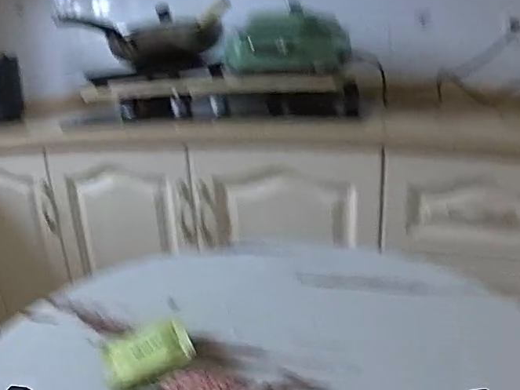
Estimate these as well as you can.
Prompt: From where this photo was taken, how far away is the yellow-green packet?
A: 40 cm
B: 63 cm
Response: A

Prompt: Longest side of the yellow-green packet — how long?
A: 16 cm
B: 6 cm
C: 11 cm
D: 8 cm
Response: D

